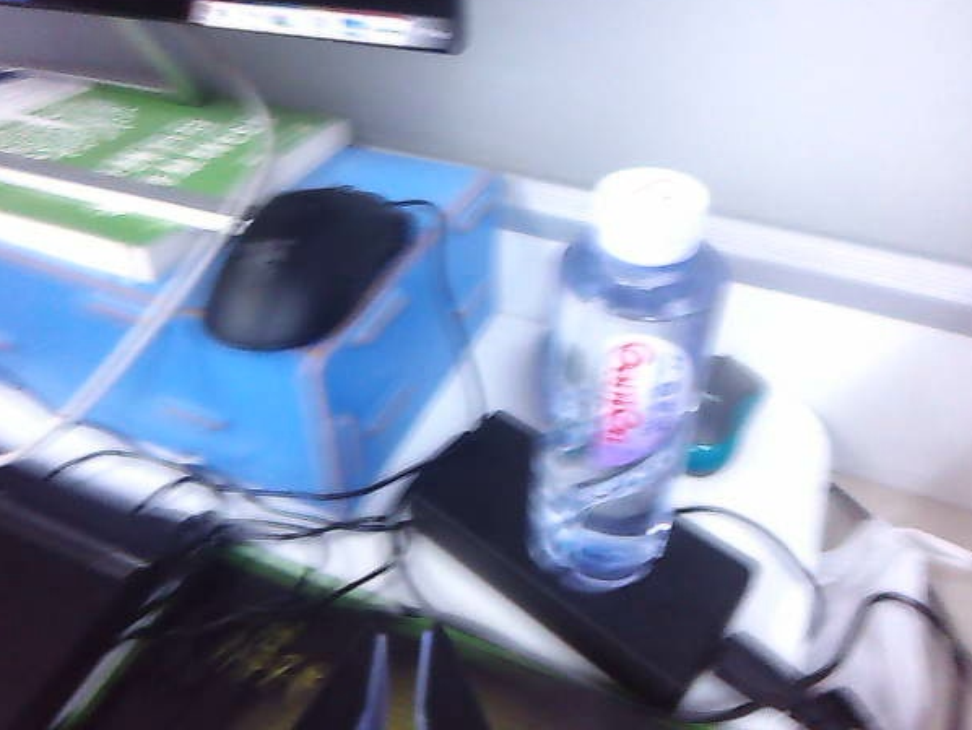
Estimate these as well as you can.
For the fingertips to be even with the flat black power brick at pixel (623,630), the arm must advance 14.5 cm.
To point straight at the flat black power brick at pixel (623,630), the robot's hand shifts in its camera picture down.
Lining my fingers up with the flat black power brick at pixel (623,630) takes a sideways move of 7.0 cm right.
